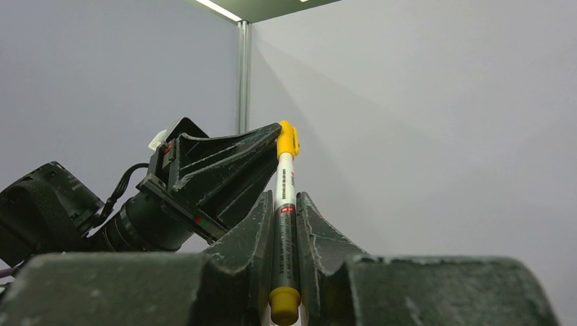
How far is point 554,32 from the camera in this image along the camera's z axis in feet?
1.827

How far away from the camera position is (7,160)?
538mm

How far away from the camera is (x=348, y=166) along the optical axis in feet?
2.603

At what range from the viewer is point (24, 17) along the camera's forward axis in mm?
552

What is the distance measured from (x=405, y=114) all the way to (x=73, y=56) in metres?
0.703

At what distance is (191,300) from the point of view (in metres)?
0.031

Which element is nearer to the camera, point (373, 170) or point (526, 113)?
point (526, 113)

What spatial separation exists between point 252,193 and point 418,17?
65.2 cm

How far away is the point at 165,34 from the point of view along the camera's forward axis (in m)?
0.775

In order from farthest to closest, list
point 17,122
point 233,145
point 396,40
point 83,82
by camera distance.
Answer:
point 396,40, point 83,82, point 17,122, point 233,145

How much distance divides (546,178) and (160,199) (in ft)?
2.187

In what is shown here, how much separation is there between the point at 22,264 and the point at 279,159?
0.211 m

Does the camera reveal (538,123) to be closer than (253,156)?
No

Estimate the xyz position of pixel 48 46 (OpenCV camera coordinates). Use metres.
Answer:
(-0.449, -0.218, 0.580)

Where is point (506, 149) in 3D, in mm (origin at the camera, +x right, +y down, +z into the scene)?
(423, -26, 604)

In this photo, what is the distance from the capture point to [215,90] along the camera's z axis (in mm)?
909

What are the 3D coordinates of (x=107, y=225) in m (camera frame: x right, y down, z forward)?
(-0.144, 0.050, 0.249)

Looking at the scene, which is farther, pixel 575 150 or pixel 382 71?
pixel 382 71

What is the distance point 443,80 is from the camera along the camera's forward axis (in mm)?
662

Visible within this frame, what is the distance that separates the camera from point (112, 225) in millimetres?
246

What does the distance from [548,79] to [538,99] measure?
3.7 cm

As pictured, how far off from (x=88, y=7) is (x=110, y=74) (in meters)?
0.135

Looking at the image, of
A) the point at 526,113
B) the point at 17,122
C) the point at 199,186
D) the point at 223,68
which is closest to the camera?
the point at 199,186
